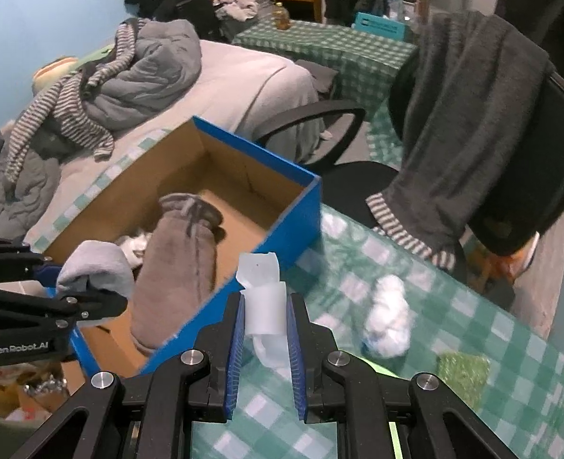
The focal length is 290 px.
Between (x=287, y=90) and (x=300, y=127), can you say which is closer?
(x=287, y=90)

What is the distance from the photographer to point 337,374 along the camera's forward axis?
0.234ft

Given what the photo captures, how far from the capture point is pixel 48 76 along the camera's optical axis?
1127 millimetres

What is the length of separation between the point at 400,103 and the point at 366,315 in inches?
19.76

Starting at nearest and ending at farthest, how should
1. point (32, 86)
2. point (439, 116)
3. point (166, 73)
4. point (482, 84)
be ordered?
1. point (482, 84)
2. point (439, 116)
3. point (166, 73)
4. point (32, 86)

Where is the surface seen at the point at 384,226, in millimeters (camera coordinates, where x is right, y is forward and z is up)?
(226, 623, 6)

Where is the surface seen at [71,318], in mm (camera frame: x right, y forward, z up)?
(-115, 125, -49)

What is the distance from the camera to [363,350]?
0.30m

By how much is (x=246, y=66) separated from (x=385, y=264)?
1.15 m

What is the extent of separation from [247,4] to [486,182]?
79.45 inches

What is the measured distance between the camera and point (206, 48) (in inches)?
52.47

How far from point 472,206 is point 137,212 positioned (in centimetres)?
59.9

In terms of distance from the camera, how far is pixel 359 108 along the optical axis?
2.172 feet

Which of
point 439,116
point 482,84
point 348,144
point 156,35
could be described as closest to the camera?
point 482,84

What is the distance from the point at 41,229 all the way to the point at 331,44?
5.488 ft

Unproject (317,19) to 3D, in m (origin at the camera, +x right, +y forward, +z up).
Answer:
(0.315, 1.911, 1.680)

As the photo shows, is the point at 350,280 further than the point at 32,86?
No

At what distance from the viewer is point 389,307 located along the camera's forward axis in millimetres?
286

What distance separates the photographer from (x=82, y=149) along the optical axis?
102.3cm

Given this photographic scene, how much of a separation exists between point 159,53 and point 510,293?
124.8 centimetres

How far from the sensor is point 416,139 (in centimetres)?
58.9

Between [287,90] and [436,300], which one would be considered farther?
[287,90]

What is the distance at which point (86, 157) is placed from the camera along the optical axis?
982 mm
